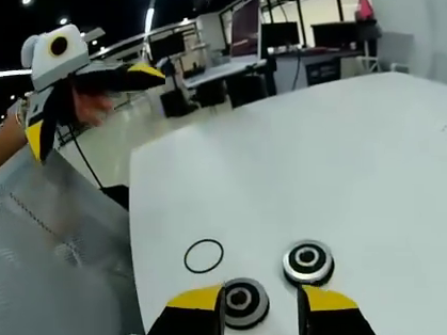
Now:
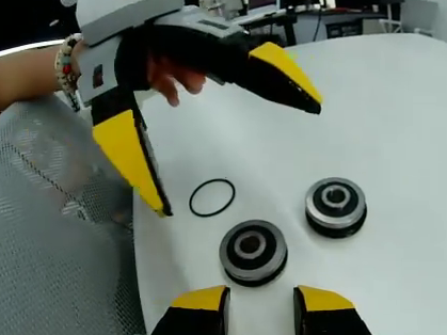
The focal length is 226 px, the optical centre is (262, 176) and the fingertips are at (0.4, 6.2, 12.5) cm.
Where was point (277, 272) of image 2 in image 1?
[262, 317]
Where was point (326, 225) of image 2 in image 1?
[300, 280]
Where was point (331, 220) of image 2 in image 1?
[303, 276]
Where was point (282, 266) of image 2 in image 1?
[265, 313]
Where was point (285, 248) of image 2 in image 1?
[267, 298]
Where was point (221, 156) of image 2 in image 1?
[208, 214]
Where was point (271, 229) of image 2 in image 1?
[255, 285]
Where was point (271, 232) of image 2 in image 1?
[255, 287]
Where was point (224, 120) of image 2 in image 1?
[210, 179]
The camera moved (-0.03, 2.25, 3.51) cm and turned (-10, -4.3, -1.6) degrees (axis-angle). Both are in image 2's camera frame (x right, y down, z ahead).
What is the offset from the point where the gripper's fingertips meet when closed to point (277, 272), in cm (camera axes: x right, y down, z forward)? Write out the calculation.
Same point in image 1: (262, 317)
Lens distortion: too large to triangulate
Depth ≈ 12.8 cm
Right of the camera ≈ 0.9 cm
Down from the camera ≈ 5.8 cm
From the fingertips = (right, down, depth) - fingertips = (0.9, 5.8, 12.8) - (0.4, 6.2, 12.5) = (0.5, -0.4, 0.3) cm
Between the fingers? yes
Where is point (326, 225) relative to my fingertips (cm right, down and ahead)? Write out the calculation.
Same point in image 1: (300, 280)
Lens distortion: significant, but it mostly cancels in the depth
With the camera's turn undone = (300, 280) rotated by (10, 4.3, 1.6) degrees = (313, 238)
Parallax in x = 313 - 326 = -13 px
Pixels from centre = 313 - 262 = 51 px
Depth = (focal length · move right - pixels from centre · move ahead) / parallax = (226 · (-0.03) - 51 · 3.51) / (-13) = (-6.78 - 179.01) / (-13) = -185.79 / (-13) = 14.3 cm
Right of the camera ≈ 4.3 cm
Down from the camera ≈ 3.3 cm
From the fingertips = (right, down, depth) - fingertips = (4.3, 3.3, 14.3) - (0.4, 6.2, 12.5) = (3.9, -2.9, 1.8) cm
Between the fingers? no
